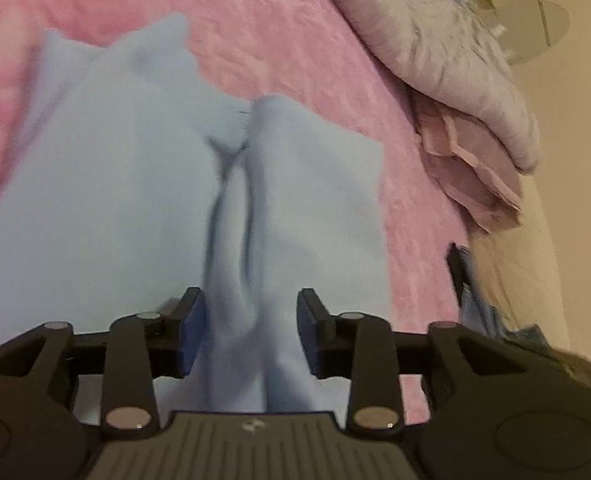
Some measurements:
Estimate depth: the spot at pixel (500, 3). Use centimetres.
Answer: ~169.0 cm
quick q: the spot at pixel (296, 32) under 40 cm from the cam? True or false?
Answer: false
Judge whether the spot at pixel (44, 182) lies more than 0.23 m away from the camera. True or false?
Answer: false
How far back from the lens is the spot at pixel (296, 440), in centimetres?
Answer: ~6.0 cm
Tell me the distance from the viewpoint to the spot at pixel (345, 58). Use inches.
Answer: ~25.2 in
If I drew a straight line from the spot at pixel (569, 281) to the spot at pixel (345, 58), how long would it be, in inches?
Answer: ~44.4 in
